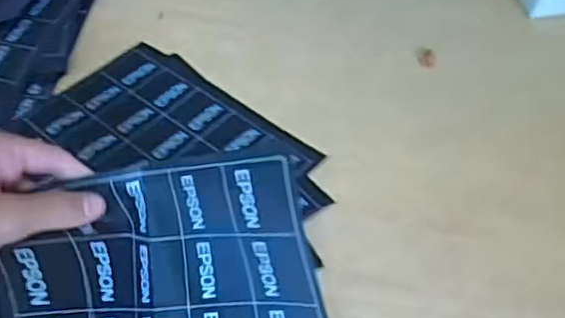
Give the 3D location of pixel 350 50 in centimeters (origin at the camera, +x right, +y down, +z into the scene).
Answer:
(5.9, -9.6, 56.9)

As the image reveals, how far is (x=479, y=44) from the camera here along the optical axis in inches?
23.22

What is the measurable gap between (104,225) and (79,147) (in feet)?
0.50

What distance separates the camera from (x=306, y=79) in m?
0.55

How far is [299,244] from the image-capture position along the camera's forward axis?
12.70 inches

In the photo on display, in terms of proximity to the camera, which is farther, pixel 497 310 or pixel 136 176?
pixel 497 310

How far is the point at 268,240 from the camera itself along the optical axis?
335 mm

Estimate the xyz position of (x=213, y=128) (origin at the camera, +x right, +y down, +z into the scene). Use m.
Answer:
(-0.056, -0.024, 0.501)

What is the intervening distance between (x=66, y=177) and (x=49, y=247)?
0.06 meters

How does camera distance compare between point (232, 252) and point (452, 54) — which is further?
point (452, 54)

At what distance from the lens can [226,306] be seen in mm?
357

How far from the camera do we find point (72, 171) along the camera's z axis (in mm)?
353

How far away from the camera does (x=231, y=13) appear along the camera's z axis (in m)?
0.60

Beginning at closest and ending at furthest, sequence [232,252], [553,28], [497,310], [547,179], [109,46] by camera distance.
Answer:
1. [232,252]
2. [497,310]
3. [547,179]
4. [109,46]
5. [553,28]

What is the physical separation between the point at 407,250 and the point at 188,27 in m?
0.30

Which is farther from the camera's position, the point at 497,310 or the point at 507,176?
the point at 507,176

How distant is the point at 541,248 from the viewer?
0.43 m

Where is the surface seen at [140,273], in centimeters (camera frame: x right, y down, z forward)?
(-8.1, 6.5, 35.0)

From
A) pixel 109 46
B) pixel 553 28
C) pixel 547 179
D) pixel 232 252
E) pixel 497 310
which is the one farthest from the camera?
pixel 553 28

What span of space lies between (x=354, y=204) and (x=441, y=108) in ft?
0.41

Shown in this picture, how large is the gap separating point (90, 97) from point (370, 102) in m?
0.23

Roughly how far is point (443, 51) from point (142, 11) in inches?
11.08

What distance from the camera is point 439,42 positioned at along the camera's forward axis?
1.924 feet
